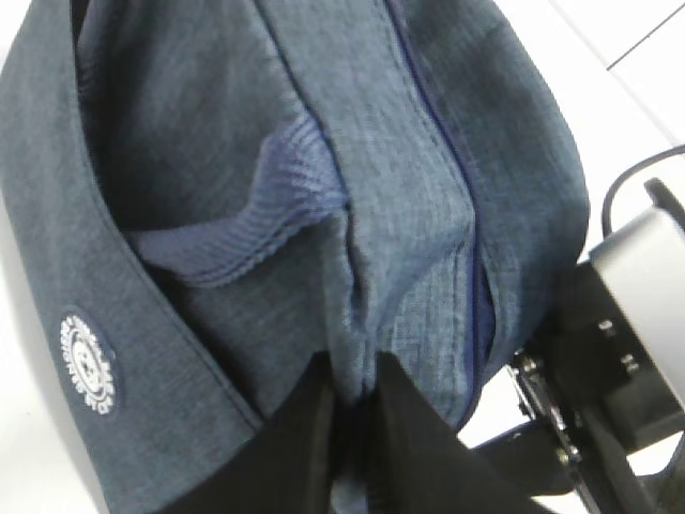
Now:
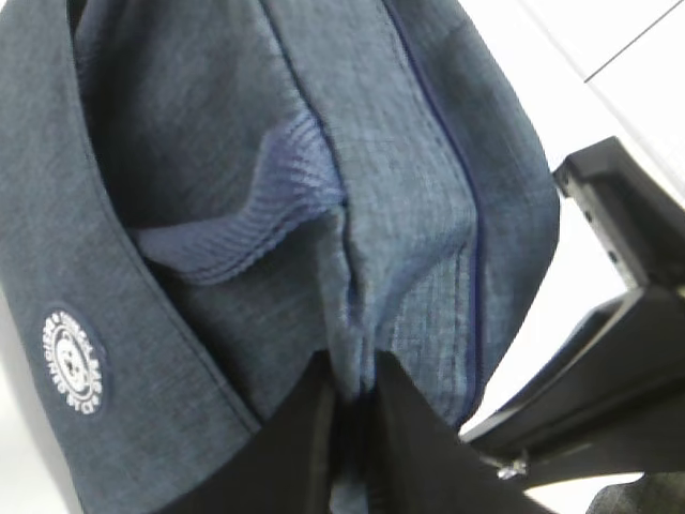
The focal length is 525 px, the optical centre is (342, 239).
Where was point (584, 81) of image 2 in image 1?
[607, 69]
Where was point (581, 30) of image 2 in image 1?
[603, 17]
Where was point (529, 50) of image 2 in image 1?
[550, 39]
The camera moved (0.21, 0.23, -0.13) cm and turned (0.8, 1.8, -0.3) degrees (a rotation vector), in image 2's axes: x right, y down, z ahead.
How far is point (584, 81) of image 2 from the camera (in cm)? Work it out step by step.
Same point in image 1: (607, 69)
Lens distortion: small
Corrected for the turn = (607, 69) rotated by (-0.8, -1.8, 0.3) degrees = (586, 81)
Disparity in x = 586 - 584 = 2 px, too small to triangulate
Estimated depth: about 80.7 cm
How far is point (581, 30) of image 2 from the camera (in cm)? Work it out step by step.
Same point in image 1: (603, 17)
Lens distortion: small
Corrected for the turn = (603, 17) rotated by (-0.8, -1.8, 0.3) degrees = (582, 30)
Disparity in x = 582 - 581 = 1 px, too small to triangulate
Estimated depth: about 81.5 cm
